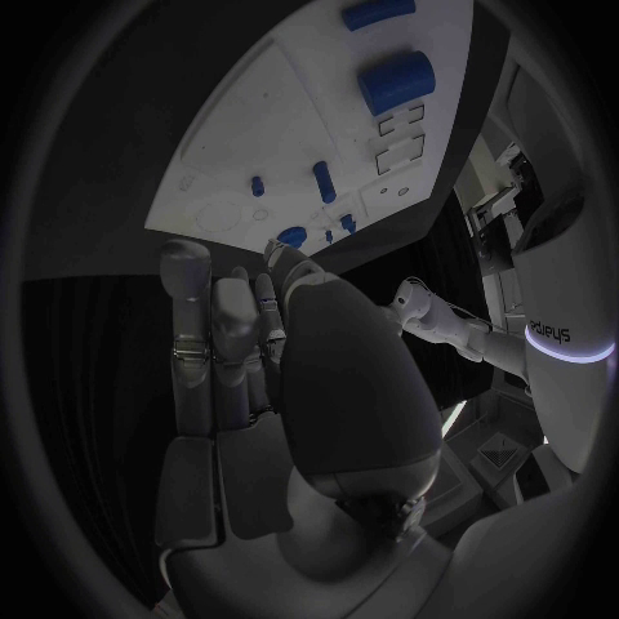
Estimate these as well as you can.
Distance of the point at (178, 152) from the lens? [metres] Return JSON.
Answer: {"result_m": 0.104}
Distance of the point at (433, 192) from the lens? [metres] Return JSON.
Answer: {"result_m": 0.305}
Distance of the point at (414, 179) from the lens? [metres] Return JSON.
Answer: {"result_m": 0.238}
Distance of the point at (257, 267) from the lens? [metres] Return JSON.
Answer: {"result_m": 0.430}
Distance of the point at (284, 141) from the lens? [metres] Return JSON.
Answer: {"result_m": 0.133}
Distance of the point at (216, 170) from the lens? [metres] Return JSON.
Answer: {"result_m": 0.131}
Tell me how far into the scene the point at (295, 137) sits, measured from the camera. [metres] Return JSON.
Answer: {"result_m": 0.133}
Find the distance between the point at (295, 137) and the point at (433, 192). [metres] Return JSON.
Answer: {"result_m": 0.365}
